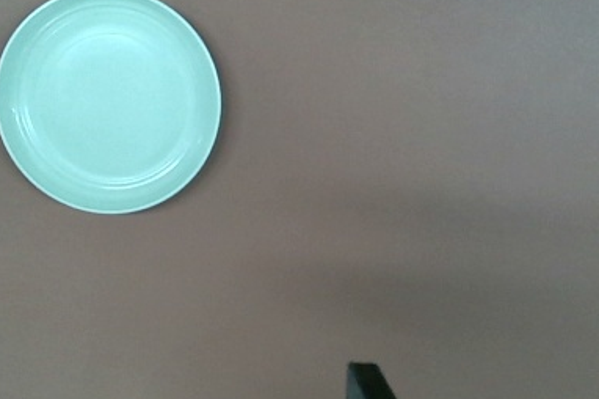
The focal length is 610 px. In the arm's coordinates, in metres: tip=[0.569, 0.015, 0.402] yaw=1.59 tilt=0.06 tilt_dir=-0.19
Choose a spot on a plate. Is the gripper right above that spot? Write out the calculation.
Plate: at (107, 88)
Going straight down, the gripper lands at: (202, 147)
Error right in the picture ≈ -0.086 m
Error up in the picture ≈ 0.053 m
Picture right, in the arm's axes = (cos(yaw), sin(yaw)) = (cos(1.59), sin(1.59)) = (-0.019, 1.000)
Picture up, in the arm's axes = (-sin(yaw), cos(yaw)) = (-1.000, -0.019)
Move = error right × picture right + error up × picture up = -0.086 × (-0.019, 1.000) + 0.053 × (-1.000, -0.019) = (-0.051, -0.087) m
Target = tip + move = (0.569, 0.015) + (-0.051, -0.087) = (0.518, -0.072) m
Length of the move = √((-0.051)² + (-0.087)²) = 0.101 m
Lined up (within 0.02 m)? 0.101 ≥ 0.02, so no
